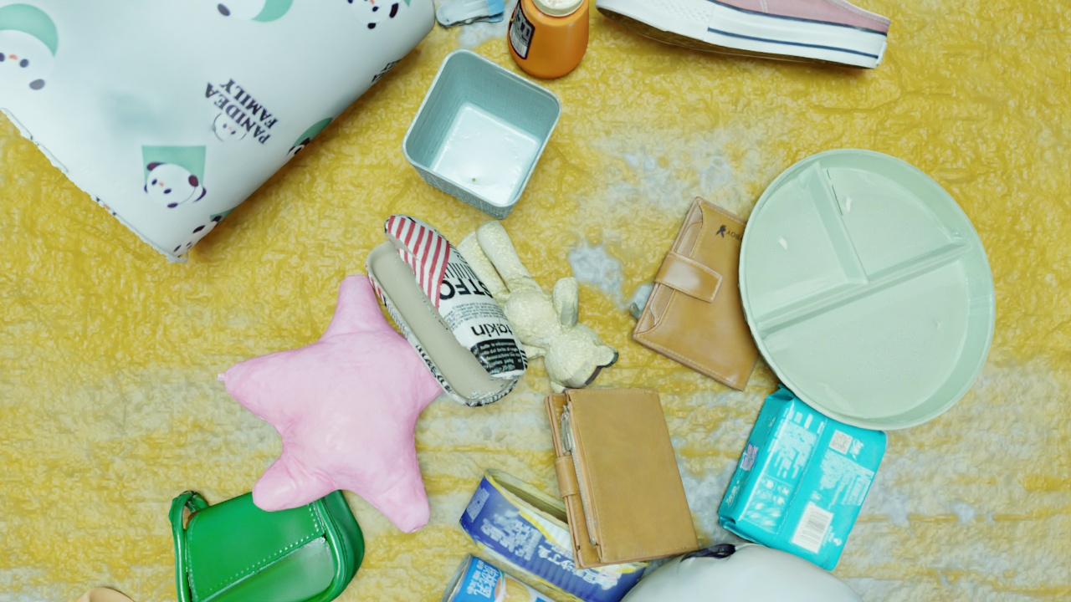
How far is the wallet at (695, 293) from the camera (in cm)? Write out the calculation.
Opposite edges: (743, 221), (675, 361)
Physical span ≈ 12.9 cm
Span in pixels = sqrt((743 - 675)^2 + (361 - 221)^2) = 156 px
Focal length ≈ 770 px
Distance = focal length * physical span / span in pixels = 770 * 12.9 / 156 = 63.7 cm
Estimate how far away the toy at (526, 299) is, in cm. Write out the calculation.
Opposite edges: (486, 221), (591, 382)
Physical span ≈ 15.4 cm
Span in pixels = sqrt((591 - 486)^2 + (382 - 221)^2) = 192 px
Distance = focal length * physical span / span in pixels = 770 * 15.4 / 192 = 61.8 cm
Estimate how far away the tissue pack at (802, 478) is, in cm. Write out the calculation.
Opposite edges: (824, 415), (767, 547)
Physical span ≈ 11.7 cm
Span in pixels = sqrt((824 - 767)^2 + (547 - 415)^2) = 144 px
Distance = focal length * physical span / span in pixels = 770 * 11.7 / 144 = 62.6 cm
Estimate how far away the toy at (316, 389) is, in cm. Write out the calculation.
Opposite edges: (361, 275), (363, 498)
Physical span ≈ 16.9 cm
Span in pixels = sqrt((363 - 361)^2 + (498 - 275)^2) = 223 px
Distance = focal length * physical span / span in pixels = 770 * 16.9 / 223 = 58.4 cm
